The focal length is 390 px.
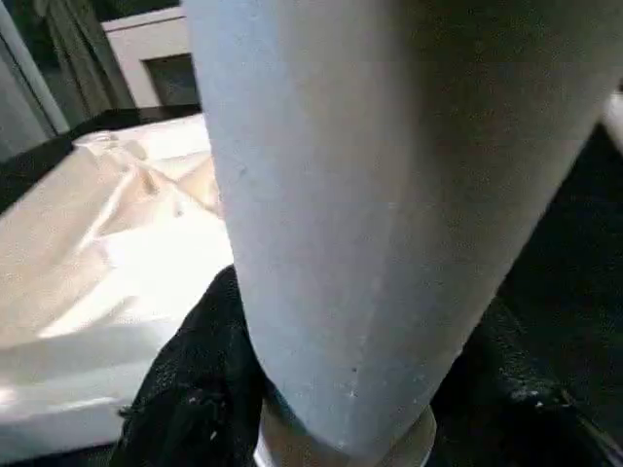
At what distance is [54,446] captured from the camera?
267 millimetres

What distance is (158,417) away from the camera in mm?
59

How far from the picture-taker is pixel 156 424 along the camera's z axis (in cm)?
5.8

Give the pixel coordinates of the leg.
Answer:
[371,195]
